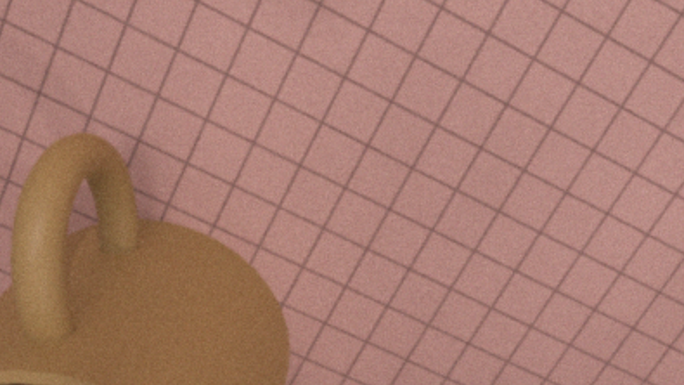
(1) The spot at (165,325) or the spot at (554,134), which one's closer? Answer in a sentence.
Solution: In this photo, of the spot at (554,134) and the spot at (165,325), the one closer to the camera is the spot at (165,325).
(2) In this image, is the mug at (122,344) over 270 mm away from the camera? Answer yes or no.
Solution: No
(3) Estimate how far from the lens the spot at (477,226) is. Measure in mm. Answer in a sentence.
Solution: The photo places the spot at (477,226) at a depth of 217 mm.
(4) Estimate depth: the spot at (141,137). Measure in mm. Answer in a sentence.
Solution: From the viewpoint of this photo, the spot at (141,137) is 215 mm away.
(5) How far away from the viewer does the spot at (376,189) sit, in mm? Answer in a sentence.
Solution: The distance from the camera to the spot at (376,189) comes out to 215 mm.
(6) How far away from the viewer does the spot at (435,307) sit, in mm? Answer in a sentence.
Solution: The z-distance from the camera to the spot at (435,307) is 227 mm.
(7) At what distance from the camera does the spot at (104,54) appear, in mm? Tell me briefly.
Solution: The scene depth at the spot at (104,54) is 207 mm.
